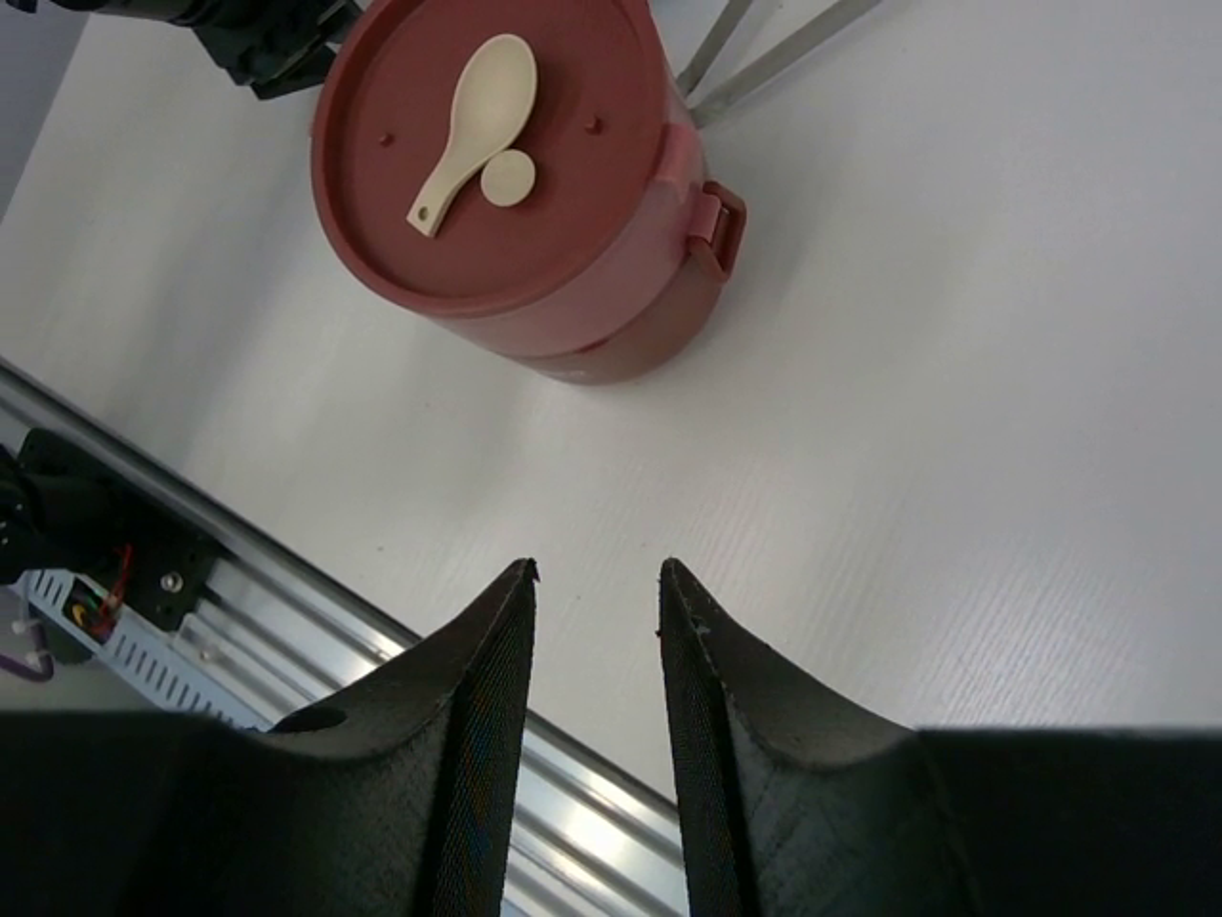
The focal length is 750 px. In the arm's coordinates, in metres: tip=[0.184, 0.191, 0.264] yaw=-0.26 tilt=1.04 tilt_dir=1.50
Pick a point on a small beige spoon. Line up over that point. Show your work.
Small beige spoon: pixel (499, 85)
Going straight down, the gripper lands at: (750, 568)
Error right in the image ~ -0.063 m
Error up in the image ~ 0.171 m
Image right, in the arm's axes = (cos(yaw), sin(yaw)) = (cos(-0.26), sin(-0.26)) = (0.966, -0.257)
Image up, in the arm's axes = (-sin(yaw), cos(yaw)) = (0.257, 0.966)
Move = error right * image right + error up * image up = -0.063 * (0.966, -0.257) + 0.171 * (0.257, 0.966) = (-0.017, 0.181) m
New position = tip + move = (0.184, 0.191) + (-0.017, 0.181) = (0.167, 0.372) m
Distance to move = sqrt((-0.017)**2 + 0.181**2) = 0.182 m
Lined up before the move (within 0.02 m)? 0.182 >= 0.02, so no
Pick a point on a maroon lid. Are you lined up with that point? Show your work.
Maroon lid: pixel (592, 138)
Going straight down, the gripper lands at: (750, 568)
Error right in the image ~ -0.032 m
Error up in the image ~ 0.151 m
Image right, in the arm's axes = (cos(yaw), sin(yaw)) = (cos(-0.26), sin(-0.26)) = (0.966, -0.257)
Image up, in the arm's axes = (-sin(yaw), cos(yaw)) = (0.257, 0.966)
Move = error right * image right + error up * image up = -0.032 * (0.966, -0.257) + 0.151 * (0.257, 0.966) = (0.008, 0.154) m
New position = tip + move = (0.184, 0.191) + (0.008, 0.154) = (0.192, 0.345) m
Distance to move = sqrt(0.008**2 + 0.154**2) = 0.154 m
Lined up (within 0.02 m)? 0.154 >= 0.02, so no
